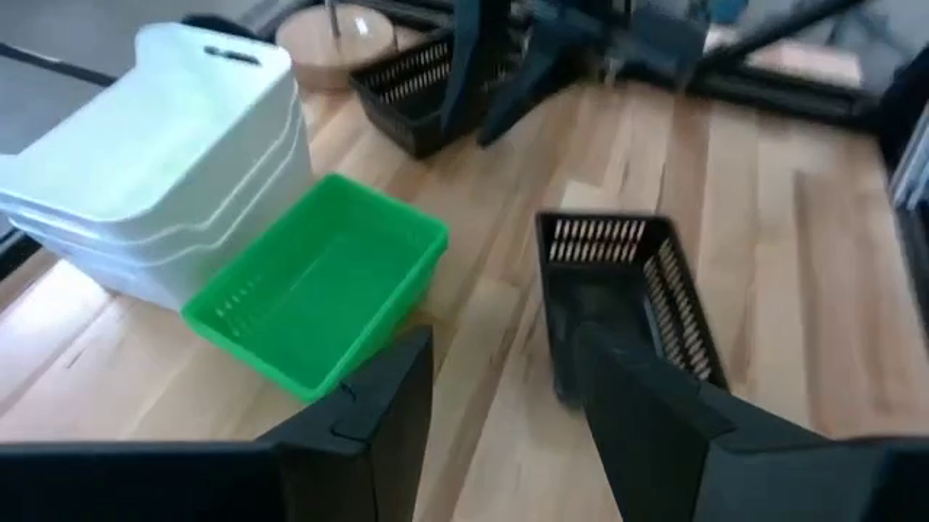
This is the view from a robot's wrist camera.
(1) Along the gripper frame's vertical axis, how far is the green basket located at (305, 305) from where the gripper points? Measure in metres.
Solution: down: 0.106 m
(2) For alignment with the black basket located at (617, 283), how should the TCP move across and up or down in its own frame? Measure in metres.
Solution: right: 0.121 m / down: 0.102 m
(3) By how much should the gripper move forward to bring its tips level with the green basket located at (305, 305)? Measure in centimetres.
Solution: 25.2 cm
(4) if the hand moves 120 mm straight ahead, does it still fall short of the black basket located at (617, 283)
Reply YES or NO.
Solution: YES
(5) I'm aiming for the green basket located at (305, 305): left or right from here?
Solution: left
